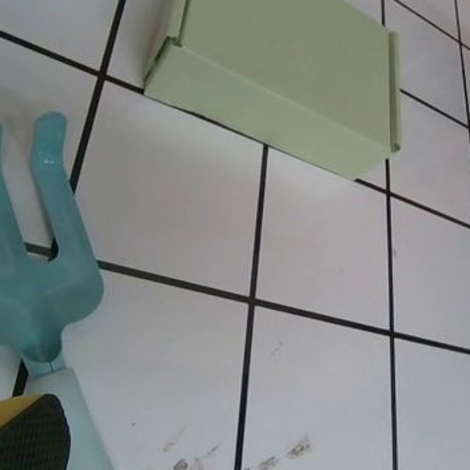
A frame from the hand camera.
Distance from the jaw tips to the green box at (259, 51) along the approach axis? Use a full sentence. To be level with the green box at (259, 51), the gripper must still advance 230 millimetres.
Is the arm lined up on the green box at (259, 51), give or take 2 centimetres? No
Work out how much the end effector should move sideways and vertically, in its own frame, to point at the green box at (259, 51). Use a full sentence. To line the gripper up with the green box at (259, 51) in its own frame, it should move 26 millimetres left and 31 millimetres up.
